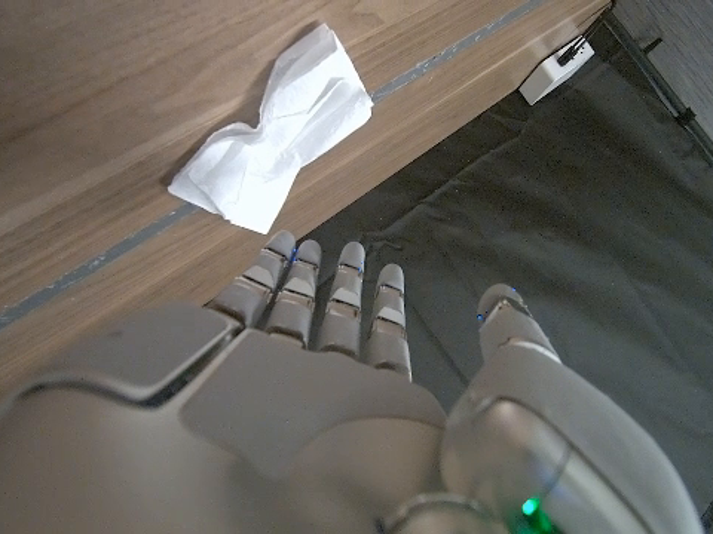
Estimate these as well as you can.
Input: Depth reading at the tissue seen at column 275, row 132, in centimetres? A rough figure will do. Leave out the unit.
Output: 23
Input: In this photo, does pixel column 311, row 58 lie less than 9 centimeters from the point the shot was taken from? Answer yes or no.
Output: No
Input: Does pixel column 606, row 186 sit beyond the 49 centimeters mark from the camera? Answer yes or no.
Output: Yes
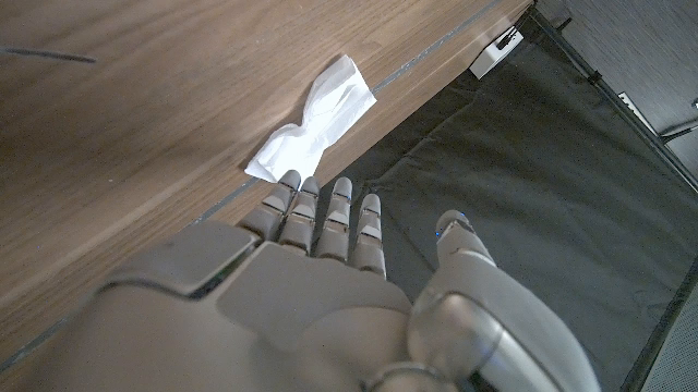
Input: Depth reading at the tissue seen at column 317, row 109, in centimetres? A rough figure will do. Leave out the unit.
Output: 22
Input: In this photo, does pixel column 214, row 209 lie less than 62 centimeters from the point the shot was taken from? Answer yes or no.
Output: Yes
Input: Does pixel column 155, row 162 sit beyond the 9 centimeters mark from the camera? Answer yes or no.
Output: Yes
